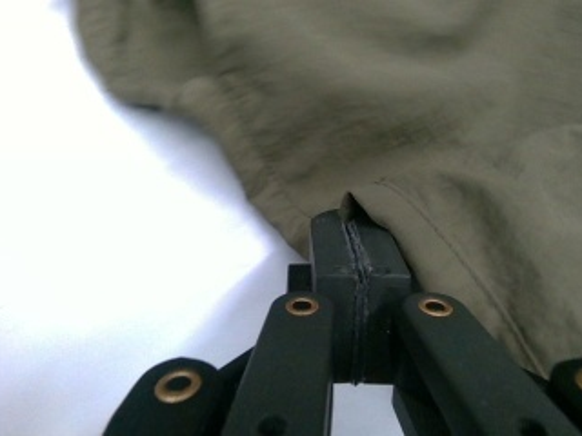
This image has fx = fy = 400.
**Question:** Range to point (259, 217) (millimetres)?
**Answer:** 135

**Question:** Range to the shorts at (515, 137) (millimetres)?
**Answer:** 137

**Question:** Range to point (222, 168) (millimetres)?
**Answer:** 151

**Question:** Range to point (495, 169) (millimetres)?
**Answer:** 121

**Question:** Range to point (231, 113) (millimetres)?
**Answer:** 152

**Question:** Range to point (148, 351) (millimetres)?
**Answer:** 122

